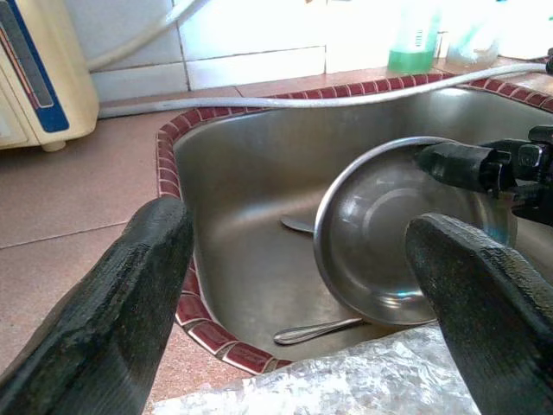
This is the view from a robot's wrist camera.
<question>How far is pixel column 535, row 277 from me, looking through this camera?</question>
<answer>6.5 centimeters</answer>
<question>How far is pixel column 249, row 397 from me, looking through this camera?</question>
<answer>9.3 centimeters</answer>
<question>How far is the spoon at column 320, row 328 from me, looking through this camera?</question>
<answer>32.1 centimeters</answer>
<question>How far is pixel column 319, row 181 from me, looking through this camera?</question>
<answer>47.3 centimeters</answer>
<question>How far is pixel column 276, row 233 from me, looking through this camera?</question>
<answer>43.2 centimeters</answer>
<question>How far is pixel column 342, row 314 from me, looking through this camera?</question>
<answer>33.1 centimeters</answer>
